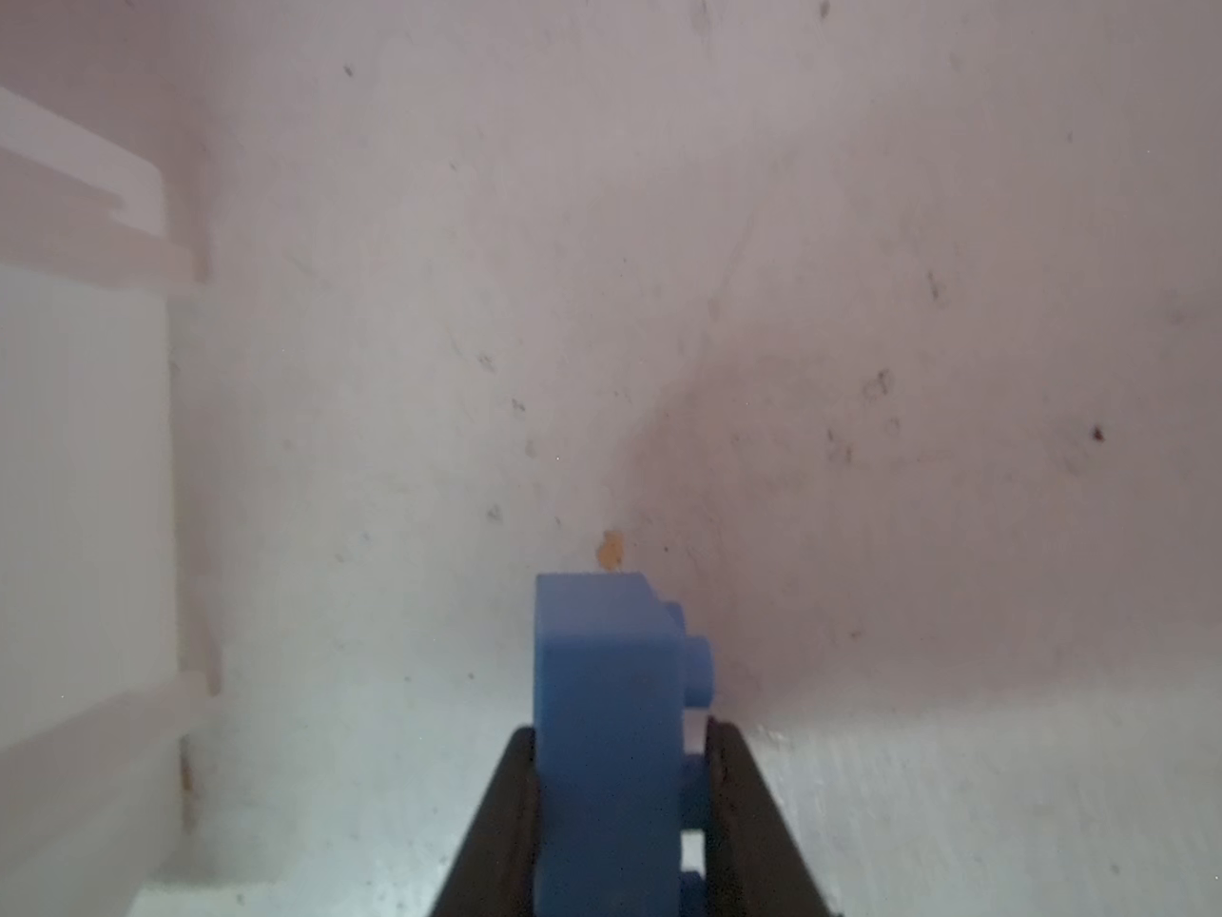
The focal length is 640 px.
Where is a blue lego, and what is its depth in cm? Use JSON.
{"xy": [618, 660], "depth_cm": 7.9}
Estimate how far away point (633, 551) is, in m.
0.135
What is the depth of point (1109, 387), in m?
0.124
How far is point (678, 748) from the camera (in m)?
0.079
